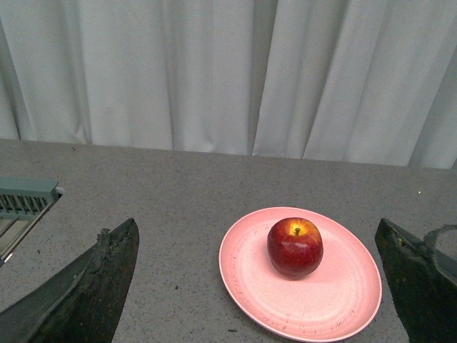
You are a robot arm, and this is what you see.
**Does the apple lie left or right of the jaws?**
Right.

**Figure out if the end effector must move up or down in its own image frame to point at the plate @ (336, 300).**
Down.

**Looking at this photo, what's the depth of the apple?**
Around 372 millimeters.

**Does the TCP fall short of the plate after 400 millimeters along its heading?**
No.

**In which lateral direction, left or right, does the plate sit relative to the gripper?**
Right.

**Please tell me how far I should go up or down in the gripper's own frame to center on the apple.**
Down 201 millimeters.

